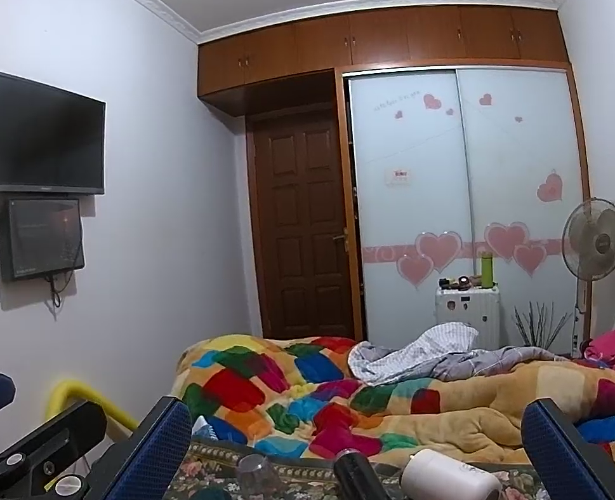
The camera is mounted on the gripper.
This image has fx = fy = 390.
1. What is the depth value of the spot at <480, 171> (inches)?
85.3 inches
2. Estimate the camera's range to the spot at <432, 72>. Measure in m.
2.206 meters
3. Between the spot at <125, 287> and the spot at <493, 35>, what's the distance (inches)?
102.5 inches
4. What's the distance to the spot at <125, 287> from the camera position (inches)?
70.9 inches
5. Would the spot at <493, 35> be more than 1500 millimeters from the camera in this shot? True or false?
true
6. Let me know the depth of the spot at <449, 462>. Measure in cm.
45.9 centimeters
